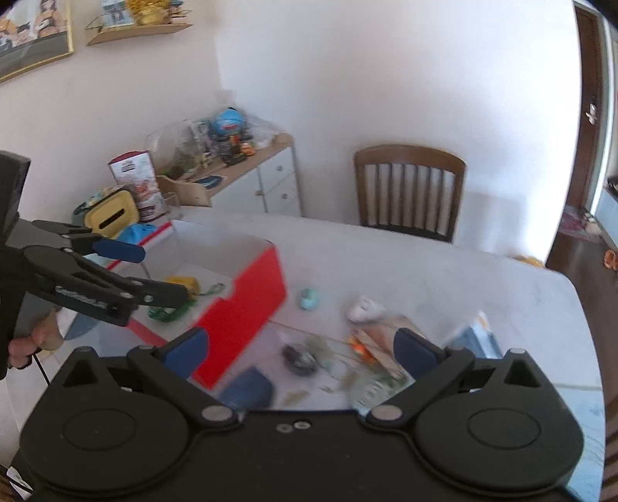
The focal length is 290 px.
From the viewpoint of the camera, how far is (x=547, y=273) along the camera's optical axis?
424 millimetres

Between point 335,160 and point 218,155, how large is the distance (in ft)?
1.761

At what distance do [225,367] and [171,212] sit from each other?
576mm

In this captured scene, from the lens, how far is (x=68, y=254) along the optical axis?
6.04 inches

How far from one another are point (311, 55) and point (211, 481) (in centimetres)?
129.7

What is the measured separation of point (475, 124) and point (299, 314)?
1.011 metres

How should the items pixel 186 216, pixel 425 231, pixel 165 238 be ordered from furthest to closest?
pixel 425 231, pixel 186 216, pixel 165 238

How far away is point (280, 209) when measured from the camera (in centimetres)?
126.9

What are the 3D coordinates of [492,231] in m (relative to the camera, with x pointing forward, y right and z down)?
(1.101, 0.859, -0.145)

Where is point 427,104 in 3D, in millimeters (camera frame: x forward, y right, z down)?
(920, 481, -618)

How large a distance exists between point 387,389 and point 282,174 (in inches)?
42.93

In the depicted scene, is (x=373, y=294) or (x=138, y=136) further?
(x=138, y=136)

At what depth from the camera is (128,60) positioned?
721mm

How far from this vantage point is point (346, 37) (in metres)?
0.867

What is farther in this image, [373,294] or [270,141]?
[270,141]

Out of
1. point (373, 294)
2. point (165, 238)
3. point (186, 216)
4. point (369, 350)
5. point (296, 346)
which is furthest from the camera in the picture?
point (186, 216)

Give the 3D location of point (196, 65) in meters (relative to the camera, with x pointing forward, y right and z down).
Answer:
(1.021, -0.487, -0.906)

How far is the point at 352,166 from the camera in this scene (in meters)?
1.226

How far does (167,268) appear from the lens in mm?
563

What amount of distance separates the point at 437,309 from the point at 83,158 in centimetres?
107.2

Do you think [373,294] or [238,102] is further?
[238,102]

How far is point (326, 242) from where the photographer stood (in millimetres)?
600

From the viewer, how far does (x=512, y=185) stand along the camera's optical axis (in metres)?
0.939
